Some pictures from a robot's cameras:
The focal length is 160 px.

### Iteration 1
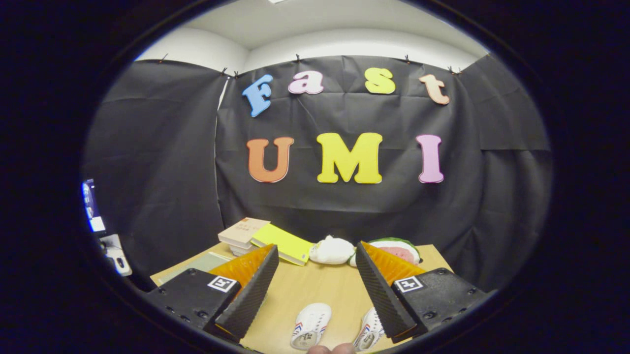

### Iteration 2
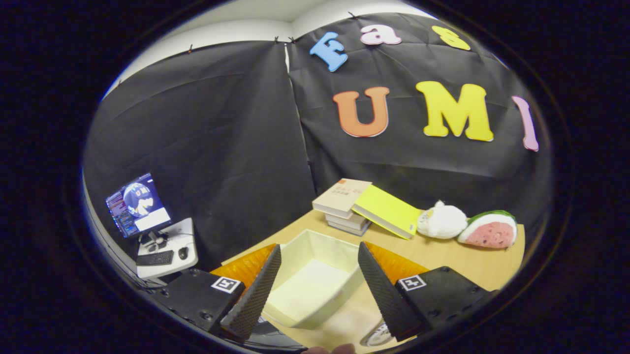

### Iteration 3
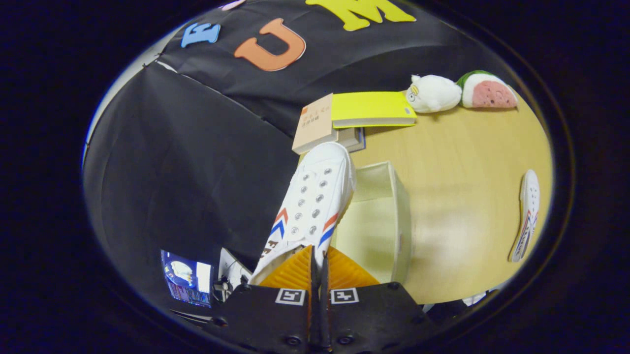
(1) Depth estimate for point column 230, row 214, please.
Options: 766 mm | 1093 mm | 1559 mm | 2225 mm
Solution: 766 mm
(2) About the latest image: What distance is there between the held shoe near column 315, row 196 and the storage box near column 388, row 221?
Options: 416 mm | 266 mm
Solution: 266 mm
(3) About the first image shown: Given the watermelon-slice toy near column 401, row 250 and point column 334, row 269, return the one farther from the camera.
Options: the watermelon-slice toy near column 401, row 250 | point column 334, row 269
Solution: point column 334, row 269
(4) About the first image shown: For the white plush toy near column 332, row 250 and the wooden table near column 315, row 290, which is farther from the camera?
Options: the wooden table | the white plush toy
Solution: the white plush toy
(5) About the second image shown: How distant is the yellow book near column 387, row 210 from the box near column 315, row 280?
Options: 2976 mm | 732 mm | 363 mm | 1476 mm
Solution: 363 mm
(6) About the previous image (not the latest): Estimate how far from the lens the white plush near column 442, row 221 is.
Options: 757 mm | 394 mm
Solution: 394 mm
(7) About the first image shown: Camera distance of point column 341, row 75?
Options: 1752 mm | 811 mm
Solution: 811 mm
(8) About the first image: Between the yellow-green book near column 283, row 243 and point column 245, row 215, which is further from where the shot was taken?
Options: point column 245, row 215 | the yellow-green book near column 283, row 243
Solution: point column 245, row 215
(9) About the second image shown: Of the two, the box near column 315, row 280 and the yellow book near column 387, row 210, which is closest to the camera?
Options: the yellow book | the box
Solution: the box
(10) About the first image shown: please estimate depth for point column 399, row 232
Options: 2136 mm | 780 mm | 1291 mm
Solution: 780 mm
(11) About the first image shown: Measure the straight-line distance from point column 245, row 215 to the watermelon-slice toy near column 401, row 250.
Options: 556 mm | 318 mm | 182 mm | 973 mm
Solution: 973 mm
